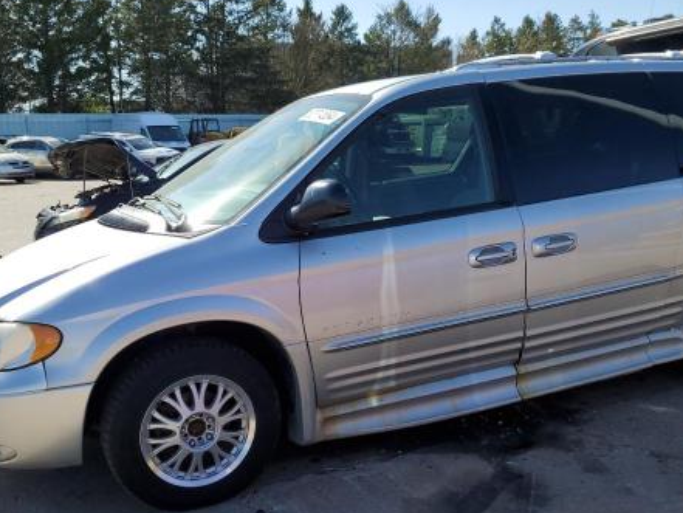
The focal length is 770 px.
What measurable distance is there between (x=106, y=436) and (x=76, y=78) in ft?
190

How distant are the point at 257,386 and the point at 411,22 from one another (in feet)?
228

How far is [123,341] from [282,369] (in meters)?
0.77

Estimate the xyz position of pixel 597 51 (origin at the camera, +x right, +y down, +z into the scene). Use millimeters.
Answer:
(4002, -3194, 12116)

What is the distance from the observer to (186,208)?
13.0 feet

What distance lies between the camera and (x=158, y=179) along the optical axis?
29.4ft

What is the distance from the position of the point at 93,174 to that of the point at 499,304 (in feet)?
25.1

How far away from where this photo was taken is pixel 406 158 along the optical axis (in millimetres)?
3870

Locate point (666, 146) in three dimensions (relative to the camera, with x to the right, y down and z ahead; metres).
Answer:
(1.86, -0.63, 4.39)

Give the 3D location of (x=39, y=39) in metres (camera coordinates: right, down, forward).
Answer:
(-20.46, -14.67, 54.75)

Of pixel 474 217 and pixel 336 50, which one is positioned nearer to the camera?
pixel 474 217

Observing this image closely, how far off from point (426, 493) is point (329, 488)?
47 centimetres

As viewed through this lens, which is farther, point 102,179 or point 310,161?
point 102,179

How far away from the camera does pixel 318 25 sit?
213 feet

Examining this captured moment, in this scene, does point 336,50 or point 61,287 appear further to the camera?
point 336,50

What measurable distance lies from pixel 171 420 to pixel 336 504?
0.83 m

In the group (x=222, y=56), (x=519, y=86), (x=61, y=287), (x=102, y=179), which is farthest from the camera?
(x=222, y=56)

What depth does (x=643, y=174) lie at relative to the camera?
14.0 ft

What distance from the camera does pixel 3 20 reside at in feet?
176

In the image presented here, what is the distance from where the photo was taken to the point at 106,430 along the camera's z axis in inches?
131

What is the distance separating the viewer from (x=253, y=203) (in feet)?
11.9

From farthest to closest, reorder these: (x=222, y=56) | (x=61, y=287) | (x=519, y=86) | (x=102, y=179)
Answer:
1. (x=222, y=56)
2. (x=102, y=179)
3. (x=519, y=86)
4. (x=61, y=287)

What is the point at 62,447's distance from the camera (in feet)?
10.9
